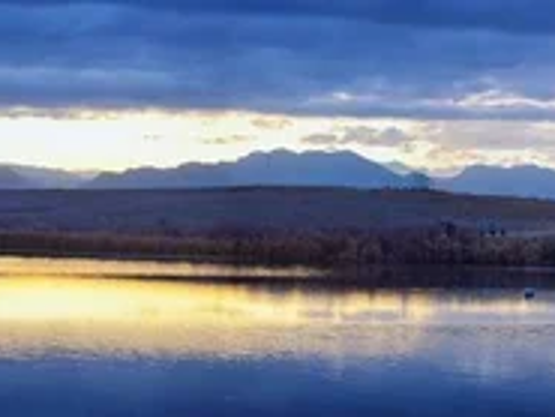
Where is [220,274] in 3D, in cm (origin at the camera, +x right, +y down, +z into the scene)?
(-122, 141, 3827)

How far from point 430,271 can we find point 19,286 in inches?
483

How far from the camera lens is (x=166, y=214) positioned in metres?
75.9

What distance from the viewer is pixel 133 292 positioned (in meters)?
31.1

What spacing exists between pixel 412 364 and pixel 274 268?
71.5 ft

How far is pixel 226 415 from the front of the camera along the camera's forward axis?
15.5 m

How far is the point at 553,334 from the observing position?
24.5 metres

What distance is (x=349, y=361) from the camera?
20031 mm

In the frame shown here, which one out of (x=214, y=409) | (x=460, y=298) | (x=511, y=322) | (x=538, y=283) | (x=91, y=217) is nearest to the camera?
(x=214, y=409)

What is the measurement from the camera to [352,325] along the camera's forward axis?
24.8 meters

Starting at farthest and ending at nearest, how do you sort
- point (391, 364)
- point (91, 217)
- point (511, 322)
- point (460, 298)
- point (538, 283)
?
point (91, 217) → point (538, 283) → point (460, 298) → point (511, 322) → point (391, 364)

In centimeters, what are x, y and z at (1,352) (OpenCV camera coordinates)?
(-306, 160, 1983)

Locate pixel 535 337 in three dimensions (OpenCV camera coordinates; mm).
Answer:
(3423, 1712, 23870)

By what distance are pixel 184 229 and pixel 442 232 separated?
395 inches

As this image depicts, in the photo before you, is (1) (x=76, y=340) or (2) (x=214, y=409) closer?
(2) (x=214, y=409)

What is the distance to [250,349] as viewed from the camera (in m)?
20.9

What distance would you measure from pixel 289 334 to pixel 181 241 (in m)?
26.7

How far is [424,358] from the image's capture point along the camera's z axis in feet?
67.9

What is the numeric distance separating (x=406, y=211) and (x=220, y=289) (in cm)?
4349

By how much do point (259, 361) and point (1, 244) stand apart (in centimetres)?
3070

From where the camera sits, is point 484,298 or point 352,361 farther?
point 484,298

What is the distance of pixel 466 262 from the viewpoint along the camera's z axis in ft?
151
